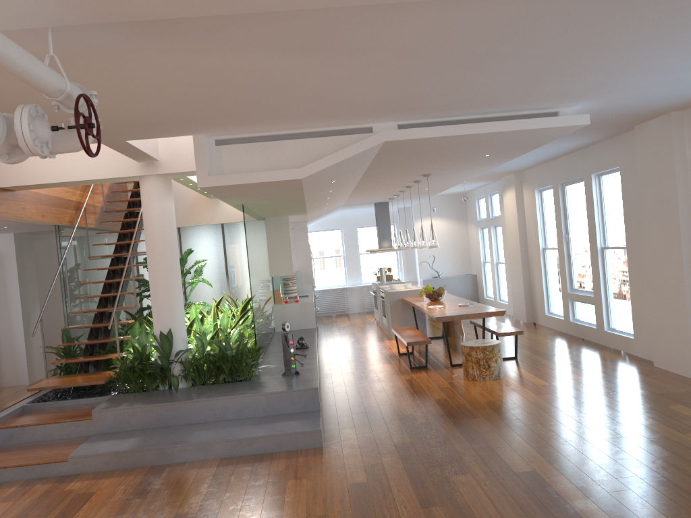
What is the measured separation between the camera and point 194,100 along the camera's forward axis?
3948 millimetres

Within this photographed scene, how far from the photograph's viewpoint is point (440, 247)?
48.0ft

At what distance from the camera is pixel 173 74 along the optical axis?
11.0 feet

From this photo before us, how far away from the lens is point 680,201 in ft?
19.8

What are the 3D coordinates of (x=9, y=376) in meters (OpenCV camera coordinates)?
(-5.17, 1.80, 9.21)

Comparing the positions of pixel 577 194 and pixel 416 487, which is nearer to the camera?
pixel 416 487

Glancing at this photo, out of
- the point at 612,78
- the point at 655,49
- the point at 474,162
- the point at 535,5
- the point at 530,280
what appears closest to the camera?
the point at 535,5

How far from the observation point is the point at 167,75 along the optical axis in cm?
336

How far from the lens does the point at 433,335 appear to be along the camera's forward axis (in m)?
10.3

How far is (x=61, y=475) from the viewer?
491 centimetres

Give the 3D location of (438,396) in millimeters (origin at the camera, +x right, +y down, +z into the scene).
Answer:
(981, 1448, 6281)

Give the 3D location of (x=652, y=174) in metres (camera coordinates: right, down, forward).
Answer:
(3.30, -0.91, 6.44)

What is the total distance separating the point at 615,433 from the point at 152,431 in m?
3.94

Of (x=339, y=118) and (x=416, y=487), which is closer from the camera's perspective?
(x=416, y=487)

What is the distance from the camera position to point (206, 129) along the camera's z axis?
4.86 metres

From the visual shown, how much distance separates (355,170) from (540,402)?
3.02 m

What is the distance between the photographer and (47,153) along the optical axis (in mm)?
2555

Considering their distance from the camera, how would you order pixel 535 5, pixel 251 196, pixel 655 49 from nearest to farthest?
pixel 535 5
pixel 655 49
pixel 251 196

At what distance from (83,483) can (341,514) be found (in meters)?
2.26

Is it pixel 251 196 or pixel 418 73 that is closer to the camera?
pixel 418 73

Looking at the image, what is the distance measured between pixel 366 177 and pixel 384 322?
433cm

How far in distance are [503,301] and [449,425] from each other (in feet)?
25.4

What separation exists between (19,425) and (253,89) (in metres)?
3.90
